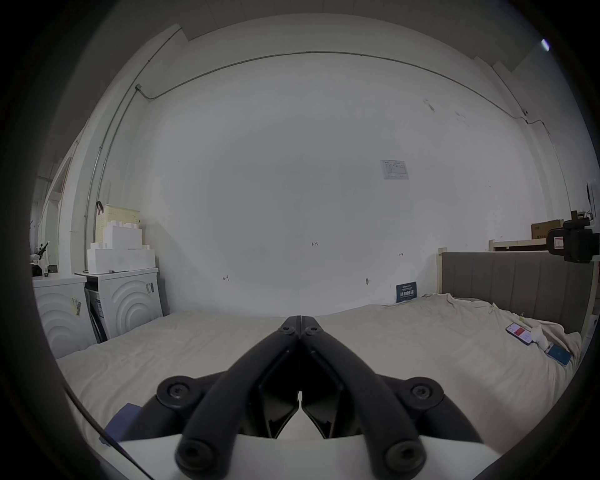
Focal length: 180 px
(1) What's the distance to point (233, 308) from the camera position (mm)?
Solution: roughly 1155 mm
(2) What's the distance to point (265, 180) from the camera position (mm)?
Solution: roughly 1196 mm
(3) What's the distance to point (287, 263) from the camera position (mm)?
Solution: roughly 1156 mm
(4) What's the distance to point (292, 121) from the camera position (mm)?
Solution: roughly 1212 mm
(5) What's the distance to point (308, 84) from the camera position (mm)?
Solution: roughly 1229 mm
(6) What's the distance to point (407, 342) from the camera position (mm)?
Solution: roughly 556 mm
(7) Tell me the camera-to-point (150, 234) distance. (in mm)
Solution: roughly 1236 mm
